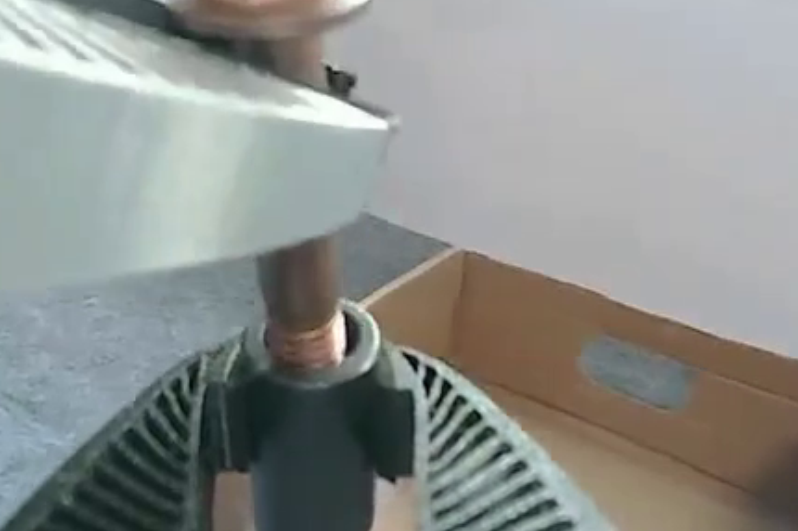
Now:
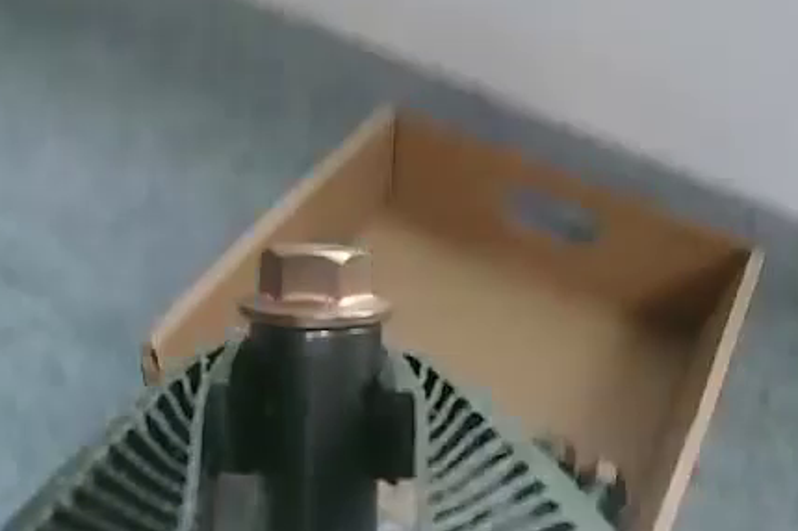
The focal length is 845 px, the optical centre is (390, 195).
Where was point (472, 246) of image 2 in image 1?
[550, 414]
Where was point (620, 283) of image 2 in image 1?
[728, 454]
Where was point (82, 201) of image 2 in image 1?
[126, 348]
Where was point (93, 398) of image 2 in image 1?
out of view
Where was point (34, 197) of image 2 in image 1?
[76, 341]
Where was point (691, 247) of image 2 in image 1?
out of view
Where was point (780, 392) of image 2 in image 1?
out of view
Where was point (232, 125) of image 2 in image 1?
hidden
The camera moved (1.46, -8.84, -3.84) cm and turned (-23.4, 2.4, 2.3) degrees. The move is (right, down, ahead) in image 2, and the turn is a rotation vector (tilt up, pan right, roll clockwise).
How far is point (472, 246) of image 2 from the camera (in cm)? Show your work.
Match in image 1: (550, 414)
Lens distortion: small
Without the rotation = (550, 414) rotated by (23.4, -2.4, -2.3) degrees = (512, 57)
Parallax in y = 57 - 246 = -189 px
Pixels from centre = 57 - 195 = -138 px
Depth = (focal length × move down - pixels from centre × move ahead) / parallax = (845 × (-8.84) - (-138) × (-3.84)) / (-189) = (-7469.8 - 529.92) / (-189) = -7999.72 / (-189) = 42.3 cm
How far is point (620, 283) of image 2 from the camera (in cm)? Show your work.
Match in image 1: (728, 454)
Lens distortion: small
Without the rotation = (728, 454) rotated by (23.4, -2.4, -2.3) degrees = (679, 87)
Parallax in y = 87 - 283 = -196 px
Pixels from centre = 87 - 195 = -108 px
Depth = (focal length × move down - pixels from centre × move ahead) / parallax = (845 × (-8.84) - (-108) × (-3.84)) / (-196) = (-7469.8 - 414.72) / (-196) = -7884.52 / (-196) = 40.2 cm
